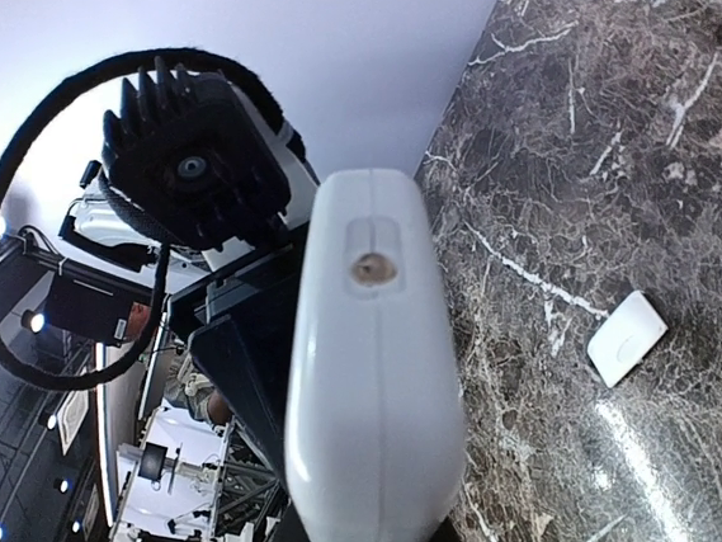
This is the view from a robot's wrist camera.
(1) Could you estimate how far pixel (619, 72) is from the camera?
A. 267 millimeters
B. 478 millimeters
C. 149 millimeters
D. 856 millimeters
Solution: A
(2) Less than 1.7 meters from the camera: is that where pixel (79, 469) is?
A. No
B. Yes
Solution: A
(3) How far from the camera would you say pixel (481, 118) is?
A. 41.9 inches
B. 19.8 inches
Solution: B
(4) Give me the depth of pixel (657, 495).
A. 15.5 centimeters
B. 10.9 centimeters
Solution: A
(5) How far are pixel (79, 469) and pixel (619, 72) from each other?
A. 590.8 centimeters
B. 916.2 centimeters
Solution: A
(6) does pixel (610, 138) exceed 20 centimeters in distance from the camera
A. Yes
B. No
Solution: A
